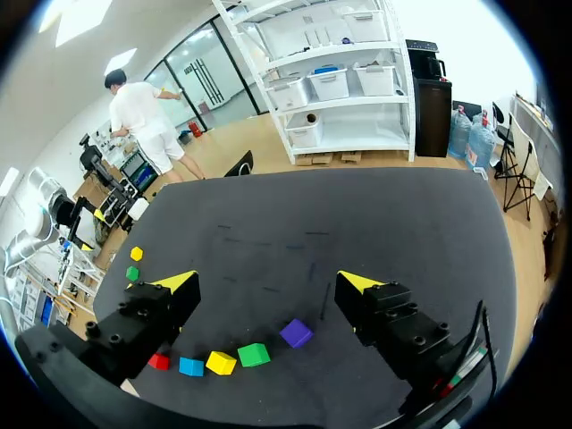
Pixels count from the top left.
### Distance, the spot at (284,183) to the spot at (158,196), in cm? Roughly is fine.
About 64 cm apart.

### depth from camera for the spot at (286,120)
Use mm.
Depth: 1725 mm.

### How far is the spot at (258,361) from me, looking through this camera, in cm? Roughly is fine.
The spot at (258,361) sits about 18 cm away.

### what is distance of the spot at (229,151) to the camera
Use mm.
2814 mm from the camera.

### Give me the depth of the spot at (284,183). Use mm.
Looks like 459 mm.

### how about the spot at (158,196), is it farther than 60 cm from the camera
yes

